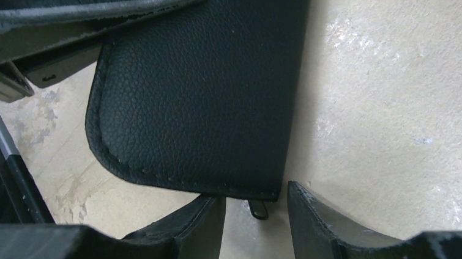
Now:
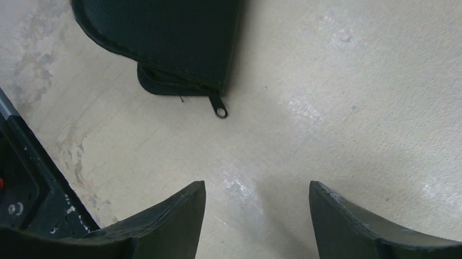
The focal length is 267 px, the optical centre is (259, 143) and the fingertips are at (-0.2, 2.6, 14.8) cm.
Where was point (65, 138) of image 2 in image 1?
[67, 193]
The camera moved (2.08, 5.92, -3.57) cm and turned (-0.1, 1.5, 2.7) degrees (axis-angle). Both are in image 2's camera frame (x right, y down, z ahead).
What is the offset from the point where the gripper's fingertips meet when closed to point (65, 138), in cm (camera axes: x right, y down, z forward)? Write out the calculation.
In image 1: (67, 193)
Lens distortion: small
With the camera's turn undone = (67, 193) rotated by (0.1, -1.5, -2.7) degrees = (59, 203)
Parallax in y = 203 − 138 = 65 px
Pixels from centre = 203 − 143 = 60 px
Depth = (focal length × move down − pixels from centre × move ahead) / parallax = (267 × 5.92 − 60 × (-3.57)) / 65 = (1580.64 − (-214.2)) / 65 = 1794.84 / 65 = 27.6 cm
Right of the camera ≈ -20.4 cm
Down from the camera ≈ -0.5 cm
From the fingertips = (right, down, depth) − fingertips = (-20.4, -0.5, 27.6) − (-0.2, 2.6, 14.8) = (-20.2, -3.1, 12.8) cm
Between the fingers? no
